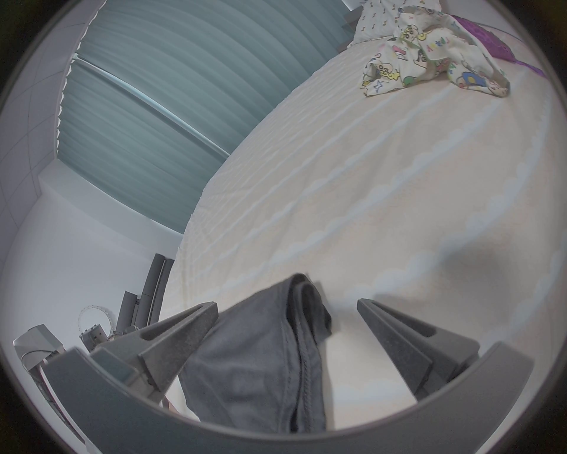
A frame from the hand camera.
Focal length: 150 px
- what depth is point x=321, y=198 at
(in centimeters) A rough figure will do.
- ~20 cm
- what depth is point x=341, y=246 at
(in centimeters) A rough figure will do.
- ~15 cm
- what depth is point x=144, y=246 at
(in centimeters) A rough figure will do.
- ~164 cm
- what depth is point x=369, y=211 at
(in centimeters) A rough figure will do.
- ~14 cm
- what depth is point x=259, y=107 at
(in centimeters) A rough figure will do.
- ~113 cm
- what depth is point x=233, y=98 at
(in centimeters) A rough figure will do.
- ~104 cm
